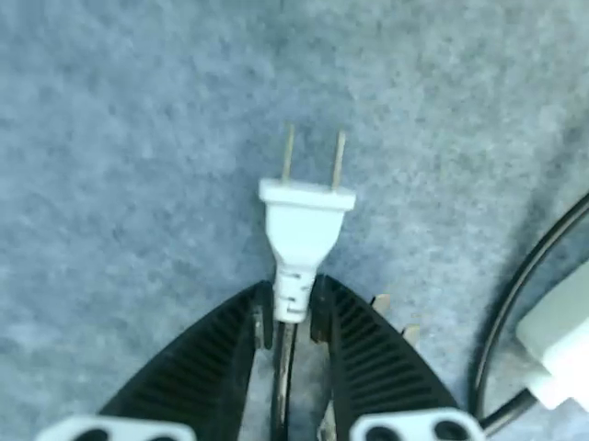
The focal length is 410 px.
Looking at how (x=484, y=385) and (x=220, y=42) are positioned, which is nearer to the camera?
(x=220, y=42)

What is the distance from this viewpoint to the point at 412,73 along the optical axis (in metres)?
0.12

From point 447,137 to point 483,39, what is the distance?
28 mm

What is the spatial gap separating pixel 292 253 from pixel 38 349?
0.09 metres

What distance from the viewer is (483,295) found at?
0.13m

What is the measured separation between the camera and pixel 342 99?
120 mm

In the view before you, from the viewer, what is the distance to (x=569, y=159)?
0.12m

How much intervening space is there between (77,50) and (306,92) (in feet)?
0.21

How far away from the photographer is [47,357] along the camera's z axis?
136 millimetres

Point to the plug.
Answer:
(303, 221)

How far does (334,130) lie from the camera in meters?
0.12

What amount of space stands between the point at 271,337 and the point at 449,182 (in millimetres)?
71

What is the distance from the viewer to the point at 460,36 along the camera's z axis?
0.380 ft

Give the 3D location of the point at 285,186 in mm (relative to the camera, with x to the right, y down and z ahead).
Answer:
(-6, -10, 117)

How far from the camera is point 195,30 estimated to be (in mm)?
114

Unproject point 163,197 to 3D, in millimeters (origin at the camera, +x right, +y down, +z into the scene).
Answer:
(-43, -7, 125)

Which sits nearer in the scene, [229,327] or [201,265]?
[229,327]

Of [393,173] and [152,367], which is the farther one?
[393,173]
